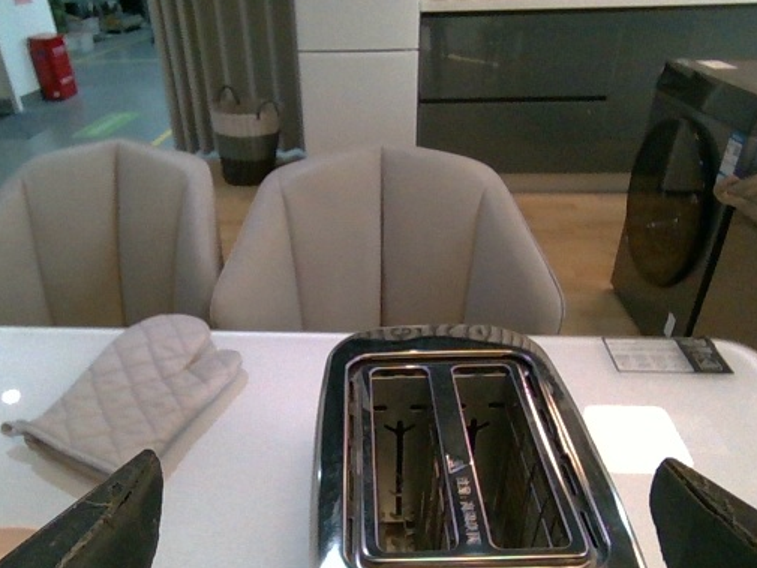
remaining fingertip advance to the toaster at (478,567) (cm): 9.9
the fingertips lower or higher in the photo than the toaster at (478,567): higher
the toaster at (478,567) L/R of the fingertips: right
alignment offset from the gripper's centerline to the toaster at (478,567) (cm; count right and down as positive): 4.5, 14.4
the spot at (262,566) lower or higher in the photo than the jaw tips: lower
